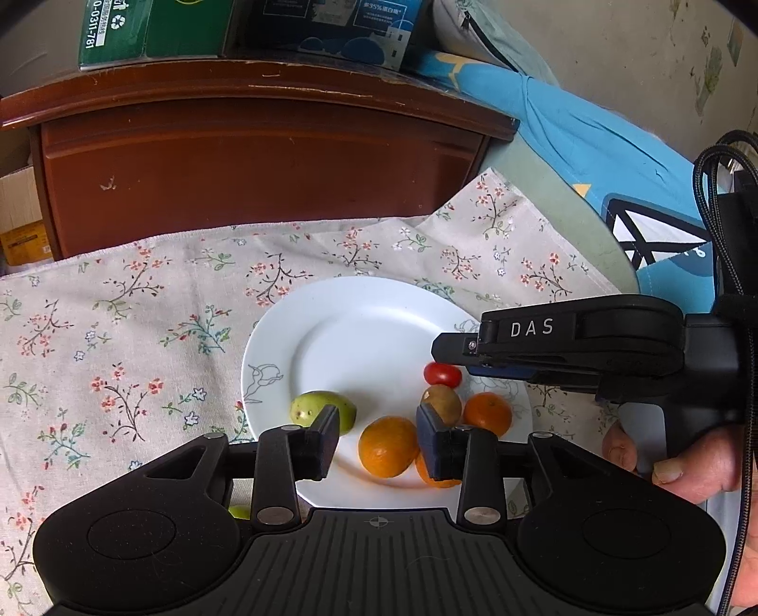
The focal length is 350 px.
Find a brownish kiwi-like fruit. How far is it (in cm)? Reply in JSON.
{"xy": [443, 398], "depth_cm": 21.5}
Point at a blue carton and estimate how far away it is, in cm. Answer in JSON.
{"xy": [359, 31], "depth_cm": 36.3}
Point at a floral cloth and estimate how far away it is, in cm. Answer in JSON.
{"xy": [122, 347], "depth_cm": 19.9}
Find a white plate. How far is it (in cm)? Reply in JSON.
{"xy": [356, 336], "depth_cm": 26.3}
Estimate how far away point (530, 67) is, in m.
0.350
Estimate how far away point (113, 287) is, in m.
0.227
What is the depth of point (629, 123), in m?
0.235
